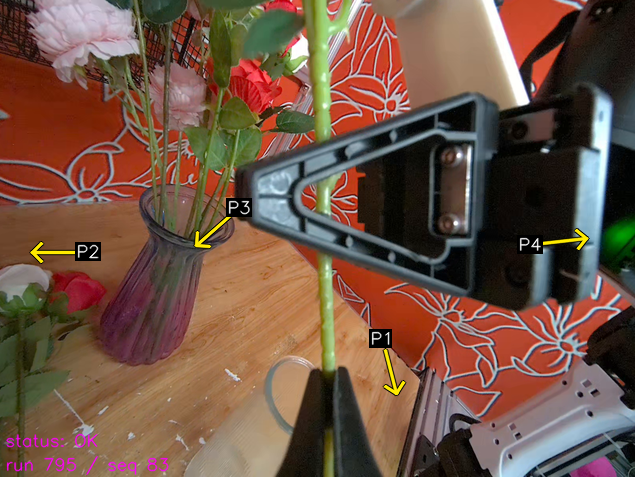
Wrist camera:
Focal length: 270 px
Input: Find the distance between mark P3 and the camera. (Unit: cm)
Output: 28.7cm.
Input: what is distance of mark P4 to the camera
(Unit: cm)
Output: 7.7cm.
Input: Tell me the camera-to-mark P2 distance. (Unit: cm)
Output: 41.0cm.
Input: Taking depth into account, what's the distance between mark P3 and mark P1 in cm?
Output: 53.2cm.
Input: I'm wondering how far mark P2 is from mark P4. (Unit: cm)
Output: 60.1cm.
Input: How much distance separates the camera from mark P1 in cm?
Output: 59.5cm.
